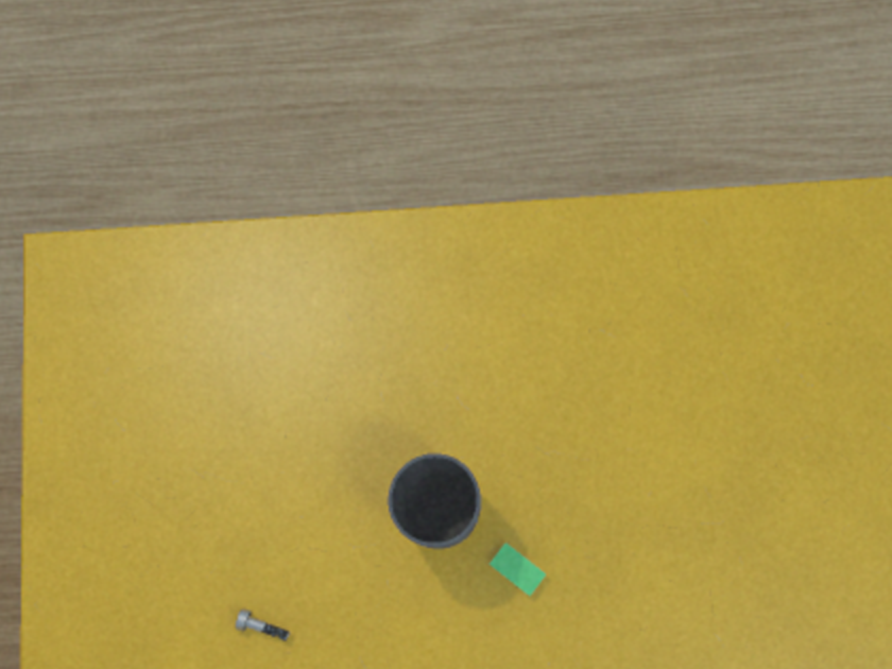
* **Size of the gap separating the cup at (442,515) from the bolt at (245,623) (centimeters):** 10
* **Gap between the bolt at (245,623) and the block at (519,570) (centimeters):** 14
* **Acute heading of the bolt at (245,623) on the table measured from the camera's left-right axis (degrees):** 19
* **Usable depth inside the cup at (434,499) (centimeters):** 9
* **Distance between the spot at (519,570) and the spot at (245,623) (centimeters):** 19
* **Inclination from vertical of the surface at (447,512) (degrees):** 90
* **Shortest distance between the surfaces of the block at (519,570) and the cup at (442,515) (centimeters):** 2
